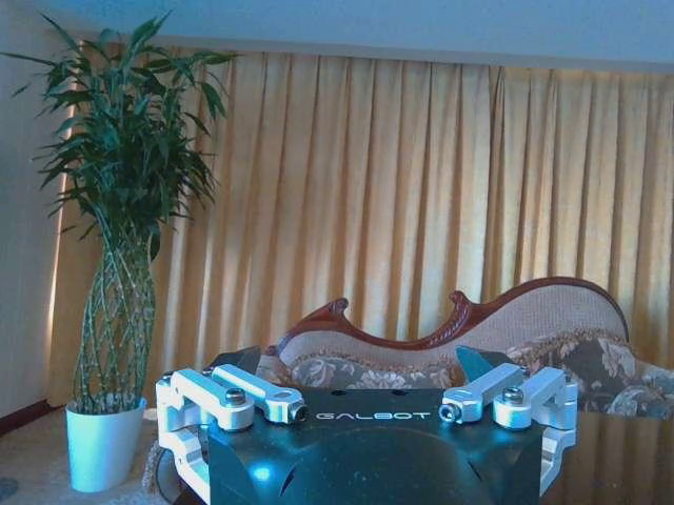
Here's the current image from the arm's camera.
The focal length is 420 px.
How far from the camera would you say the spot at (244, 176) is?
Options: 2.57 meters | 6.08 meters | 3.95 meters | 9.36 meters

2.57 meters

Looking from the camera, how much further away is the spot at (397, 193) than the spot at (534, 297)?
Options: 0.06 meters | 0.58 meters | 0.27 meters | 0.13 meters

0.58 meters

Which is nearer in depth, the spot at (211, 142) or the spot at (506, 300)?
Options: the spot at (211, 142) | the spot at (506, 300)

the spot at (506, 300)

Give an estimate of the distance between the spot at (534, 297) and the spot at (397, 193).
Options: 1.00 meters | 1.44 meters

1.00 meters

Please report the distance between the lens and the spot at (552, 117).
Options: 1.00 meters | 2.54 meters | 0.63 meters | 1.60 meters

2.54 meters

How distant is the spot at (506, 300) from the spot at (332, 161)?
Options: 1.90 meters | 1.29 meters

1.29 meters

